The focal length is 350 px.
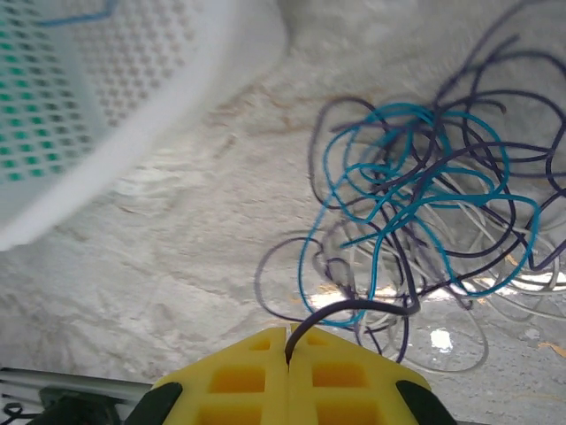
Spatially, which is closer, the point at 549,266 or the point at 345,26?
the point at 549,266

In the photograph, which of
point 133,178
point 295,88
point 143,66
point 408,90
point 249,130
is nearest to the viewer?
point 408,90

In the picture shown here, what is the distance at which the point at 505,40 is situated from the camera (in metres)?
0.148

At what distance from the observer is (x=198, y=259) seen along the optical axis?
0.279m

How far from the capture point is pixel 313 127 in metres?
0.203

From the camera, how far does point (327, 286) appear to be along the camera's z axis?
222mm

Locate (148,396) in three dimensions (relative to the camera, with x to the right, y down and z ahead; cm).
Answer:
(-2.4, 3.3, 6.1)

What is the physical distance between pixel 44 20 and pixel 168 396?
35.3cm

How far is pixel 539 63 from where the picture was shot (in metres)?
0.144

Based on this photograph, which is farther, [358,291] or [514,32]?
[358,291]

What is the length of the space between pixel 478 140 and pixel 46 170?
29.4 cm

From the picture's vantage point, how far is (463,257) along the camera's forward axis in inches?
6.92

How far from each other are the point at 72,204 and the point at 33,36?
0.214 m

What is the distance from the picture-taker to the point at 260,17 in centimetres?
16.1

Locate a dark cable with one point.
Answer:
(371, 306)

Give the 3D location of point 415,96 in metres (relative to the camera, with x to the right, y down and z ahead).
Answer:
(0.065, -0.058, 0.171)

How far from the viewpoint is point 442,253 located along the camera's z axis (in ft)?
0.593

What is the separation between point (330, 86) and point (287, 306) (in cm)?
14.7
